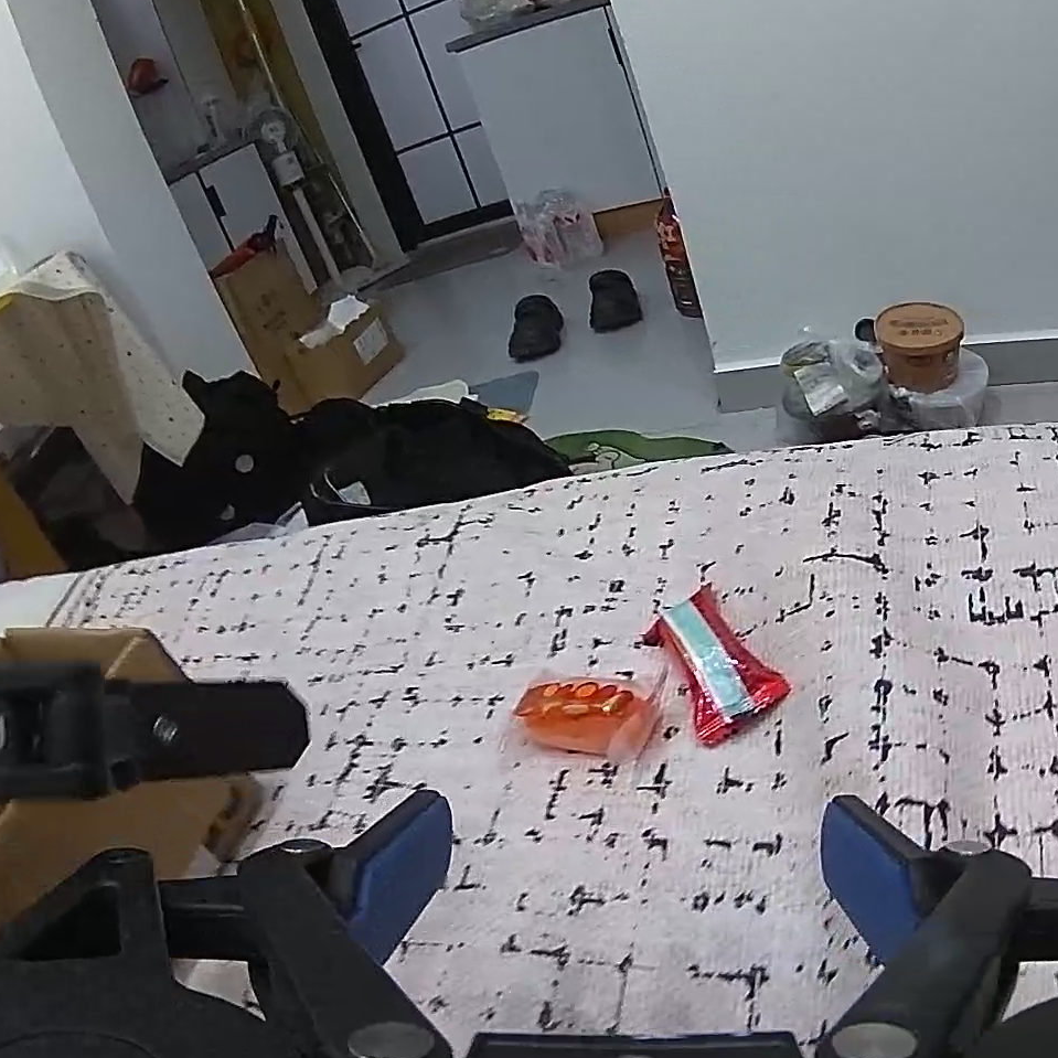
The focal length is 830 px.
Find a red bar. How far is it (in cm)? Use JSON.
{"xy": [713, 666], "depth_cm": 28.1}
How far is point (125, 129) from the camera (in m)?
1.323
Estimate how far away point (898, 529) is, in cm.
31.3
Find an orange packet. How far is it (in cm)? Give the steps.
Pixel: (584, 713)
Endpoints: (590, 673), (590, 754)
Size in pixels = 754 - 673 = 81 px
Real size ~ 2.8 cm
Depth = focal length * real size / size in pixels = 830 * 2.8 / 81 = 28.7 cm
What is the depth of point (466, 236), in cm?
291.9
